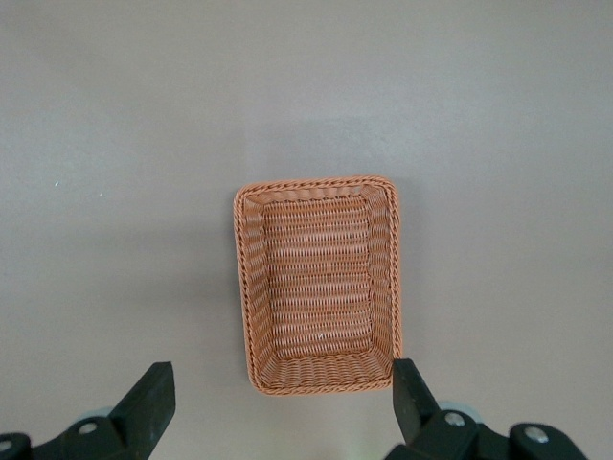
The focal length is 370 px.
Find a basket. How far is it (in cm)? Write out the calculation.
Pixel: (318, 251)
Edges: (314, 179), (328, 392)
Apparent size = sqrt((328 - 314)^2 + (392 - 179)^2) = 213 px
Physical size: about 33.4 cm
Depth = focal length * physical size / apparent size = 370 * 33.4 / 213 = 58.0 cm
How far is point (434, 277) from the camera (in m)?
0.617
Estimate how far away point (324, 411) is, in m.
0.651
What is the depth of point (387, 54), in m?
0.563
